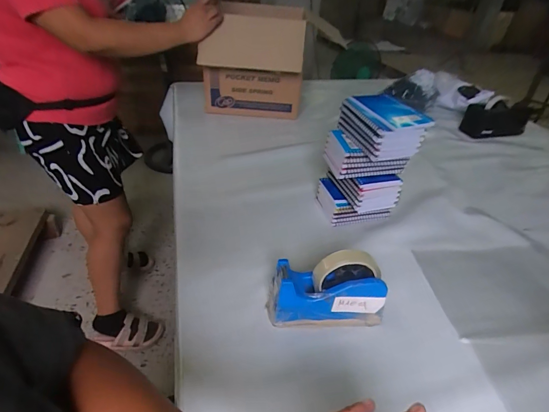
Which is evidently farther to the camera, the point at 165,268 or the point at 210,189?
the point at 165,268

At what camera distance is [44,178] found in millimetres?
2224

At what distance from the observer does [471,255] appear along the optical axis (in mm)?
621

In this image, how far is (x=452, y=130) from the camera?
1.04m

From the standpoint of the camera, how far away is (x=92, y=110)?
39.06 inches

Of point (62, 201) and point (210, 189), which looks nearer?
point (210, 189)

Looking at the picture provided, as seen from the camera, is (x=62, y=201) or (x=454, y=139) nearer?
(x=454, y=139)

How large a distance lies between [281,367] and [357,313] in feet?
0.43

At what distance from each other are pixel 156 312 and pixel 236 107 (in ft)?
3.12

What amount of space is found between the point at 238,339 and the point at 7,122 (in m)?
0.92

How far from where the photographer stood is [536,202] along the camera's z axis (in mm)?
798

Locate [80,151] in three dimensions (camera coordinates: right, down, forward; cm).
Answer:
(-57.5, -16.1, 97.7)

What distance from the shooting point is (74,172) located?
3.265ft

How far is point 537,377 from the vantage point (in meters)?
0.44

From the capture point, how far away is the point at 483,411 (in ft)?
1.31

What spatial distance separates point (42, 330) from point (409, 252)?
55.8cm

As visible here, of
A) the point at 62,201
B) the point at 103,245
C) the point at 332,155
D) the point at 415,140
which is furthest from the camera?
the point at 62,201

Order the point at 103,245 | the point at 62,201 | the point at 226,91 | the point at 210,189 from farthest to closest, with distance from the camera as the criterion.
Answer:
the point at 62,201 > the point at 103,245 > the point at 226,91 > the point at 210,189

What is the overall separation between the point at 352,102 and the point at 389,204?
20.4 cm

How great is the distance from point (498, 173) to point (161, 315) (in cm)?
133.8

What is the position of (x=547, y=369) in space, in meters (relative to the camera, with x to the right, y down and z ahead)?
(0.375, 0.225, 0.452)

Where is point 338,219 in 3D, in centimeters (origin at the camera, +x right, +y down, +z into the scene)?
(12.7, 2.7, 65.3)

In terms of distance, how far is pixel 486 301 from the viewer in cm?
54.1
